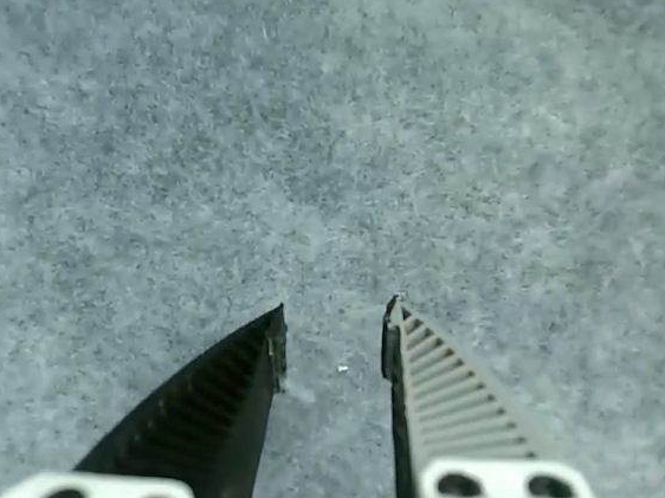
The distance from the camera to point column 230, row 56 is 6 in.
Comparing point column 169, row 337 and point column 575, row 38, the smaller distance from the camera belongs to point column 575, row 38.
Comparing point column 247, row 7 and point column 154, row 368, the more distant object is point column 154, row 368.
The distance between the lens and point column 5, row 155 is 6 in.
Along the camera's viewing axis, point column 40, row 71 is 6 in out.
